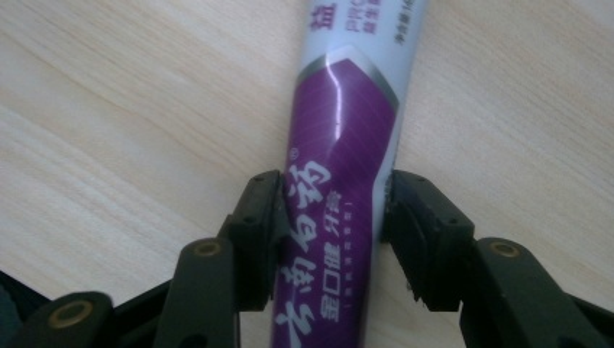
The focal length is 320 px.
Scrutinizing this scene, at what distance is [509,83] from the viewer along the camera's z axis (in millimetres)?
113

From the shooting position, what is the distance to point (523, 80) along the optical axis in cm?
11.3

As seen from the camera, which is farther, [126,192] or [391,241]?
[126,192]

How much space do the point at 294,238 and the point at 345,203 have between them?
0.016 m

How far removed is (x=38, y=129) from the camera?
4.45 inches

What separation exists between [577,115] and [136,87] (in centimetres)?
15.9

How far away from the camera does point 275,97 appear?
0.113m

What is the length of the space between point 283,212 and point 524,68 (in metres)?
0.102

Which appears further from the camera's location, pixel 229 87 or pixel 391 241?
pixel 229 87

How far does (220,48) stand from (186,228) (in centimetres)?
6.6

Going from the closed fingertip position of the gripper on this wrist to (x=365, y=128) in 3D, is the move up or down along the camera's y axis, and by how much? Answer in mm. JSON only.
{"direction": "up", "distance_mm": 18}

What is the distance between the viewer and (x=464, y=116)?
0.113 metres

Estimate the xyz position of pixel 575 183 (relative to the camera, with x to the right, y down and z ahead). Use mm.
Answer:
(100, 4, 116)

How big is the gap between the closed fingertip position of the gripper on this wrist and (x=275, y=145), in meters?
0.026

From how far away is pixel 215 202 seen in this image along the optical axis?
115mm

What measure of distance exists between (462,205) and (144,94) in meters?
0.123

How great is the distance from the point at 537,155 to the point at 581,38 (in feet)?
0.143

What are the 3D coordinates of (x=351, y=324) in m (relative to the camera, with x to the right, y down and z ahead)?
(0.012, 0.039, 0.081)

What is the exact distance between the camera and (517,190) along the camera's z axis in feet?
0.380

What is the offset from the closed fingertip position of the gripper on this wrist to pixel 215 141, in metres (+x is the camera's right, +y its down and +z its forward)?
(-0.042, -0.018, 0.001)

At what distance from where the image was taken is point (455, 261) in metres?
0.069

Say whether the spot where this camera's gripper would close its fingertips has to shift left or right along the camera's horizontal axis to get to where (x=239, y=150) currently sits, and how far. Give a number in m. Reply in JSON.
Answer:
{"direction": "left", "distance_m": 0.033}

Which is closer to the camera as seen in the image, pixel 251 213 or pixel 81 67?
pixel 251 213

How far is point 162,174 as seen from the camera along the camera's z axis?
4.51 inches

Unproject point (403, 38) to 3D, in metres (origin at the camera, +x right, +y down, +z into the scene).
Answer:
(0.025, -0.035, 0.080)
